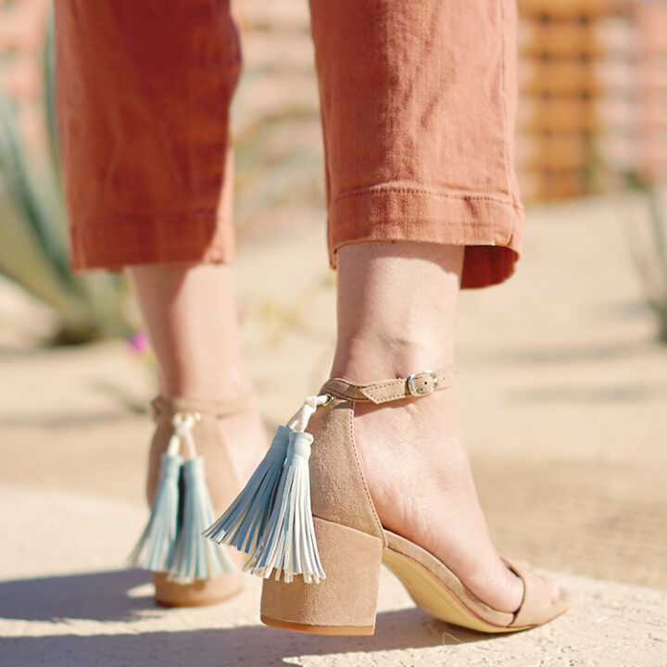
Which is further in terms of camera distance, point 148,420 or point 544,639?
point 148,420

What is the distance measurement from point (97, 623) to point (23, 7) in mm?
13859

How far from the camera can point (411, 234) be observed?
0.71 metres

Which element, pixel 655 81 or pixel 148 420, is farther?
pixel 655 81

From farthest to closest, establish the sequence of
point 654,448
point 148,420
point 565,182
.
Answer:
point 565,182, point 148,420, point 654,448

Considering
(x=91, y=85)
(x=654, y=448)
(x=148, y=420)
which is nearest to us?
(x=91, y=85)

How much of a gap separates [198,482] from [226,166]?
0.39m

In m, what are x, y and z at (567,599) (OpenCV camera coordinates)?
(0.25, 0.29, 0.85)

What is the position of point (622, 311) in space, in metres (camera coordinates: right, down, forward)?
(1.69, -0.13, 4.60)

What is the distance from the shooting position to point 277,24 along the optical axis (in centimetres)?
1712

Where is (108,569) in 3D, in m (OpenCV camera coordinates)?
(-0.32, 0.33, 1.12)

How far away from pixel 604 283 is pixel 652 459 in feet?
12.9

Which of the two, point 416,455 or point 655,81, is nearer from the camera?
point 416,455

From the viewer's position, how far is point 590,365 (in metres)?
3.17

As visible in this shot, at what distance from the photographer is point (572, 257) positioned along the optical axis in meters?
6.22

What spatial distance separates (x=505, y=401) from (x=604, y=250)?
13.7 feet

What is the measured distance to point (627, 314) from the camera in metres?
4.51

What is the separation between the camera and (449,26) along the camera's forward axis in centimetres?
71

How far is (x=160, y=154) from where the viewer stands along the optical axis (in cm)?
96

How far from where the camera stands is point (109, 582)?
1.06m

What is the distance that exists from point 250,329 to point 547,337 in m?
1.78

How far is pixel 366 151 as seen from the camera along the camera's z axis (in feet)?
2.37

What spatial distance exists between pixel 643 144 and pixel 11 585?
26.9 m
